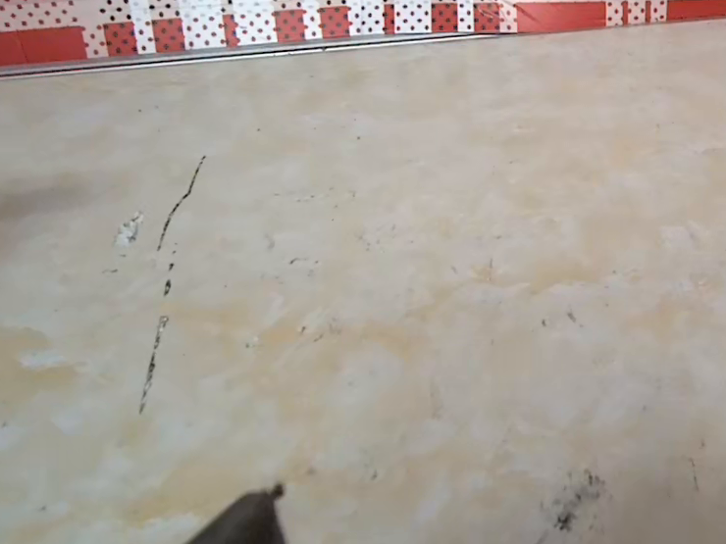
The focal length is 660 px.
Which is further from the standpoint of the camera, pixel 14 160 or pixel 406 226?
pixel 14 160

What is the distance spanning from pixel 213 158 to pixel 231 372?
0.153 meters

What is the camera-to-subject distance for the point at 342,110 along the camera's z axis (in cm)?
42.9

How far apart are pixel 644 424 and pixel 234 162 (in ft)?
0.859

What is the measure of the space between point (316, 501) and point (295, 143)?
215 millimetres

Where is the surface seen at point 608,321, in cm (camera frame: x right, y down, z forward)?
(10.0, 2.1, 26.4)

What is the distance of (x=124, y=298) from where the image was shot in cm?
33.6

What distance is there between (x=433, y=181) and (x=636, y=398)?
6.41 inches

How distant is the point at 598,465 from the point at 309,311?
5.43 inches

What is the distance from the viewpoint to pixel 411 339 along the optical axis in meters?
0.283

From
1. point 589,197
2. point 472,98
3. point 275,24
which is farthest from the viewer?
point 275,24

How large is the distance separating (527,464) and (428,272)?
102mm

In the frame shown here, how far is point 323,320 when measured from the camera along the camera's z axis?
0.992 ft

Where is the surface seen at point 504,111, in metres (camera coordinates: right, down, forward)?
(0.085, -0.092, 0.397)

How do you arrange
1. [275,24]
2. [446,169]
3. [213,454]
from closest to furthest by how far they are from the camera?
[213,454], [446,169], [275,24]

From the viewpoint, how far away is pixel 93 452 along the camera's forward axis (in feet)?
0.925

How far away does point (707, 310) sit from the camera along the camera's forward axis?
255mm

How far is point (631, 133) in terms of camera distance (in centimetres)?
35.7

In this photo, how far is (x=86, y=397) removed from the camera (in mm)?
300

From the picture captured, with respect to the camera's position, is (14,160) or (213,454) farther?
(14,160)

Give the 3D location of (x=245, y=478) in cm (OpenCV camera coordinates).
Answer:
(-3.4, 6.3, 25.9)

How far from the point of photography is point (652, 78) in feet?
1.304

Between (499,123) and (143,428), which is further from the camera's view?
(499,123)
